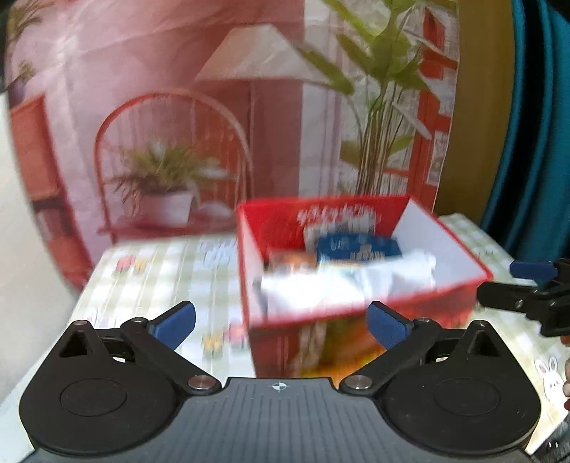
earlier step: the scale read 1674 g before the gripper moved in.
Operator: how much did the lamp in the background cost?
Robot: can't tell from a photo
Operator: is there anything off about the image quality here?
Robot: yeah, there are pale, streaky reflections over much of the picture, especially on the left.
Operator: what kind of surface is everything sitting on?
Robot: a pale checked cloth with a printed pattern
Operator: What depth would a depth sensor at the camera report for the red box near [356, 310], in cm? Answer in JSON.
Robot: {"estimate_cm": 23.4}
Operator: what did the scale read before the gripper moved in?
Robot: it read 1674 g.
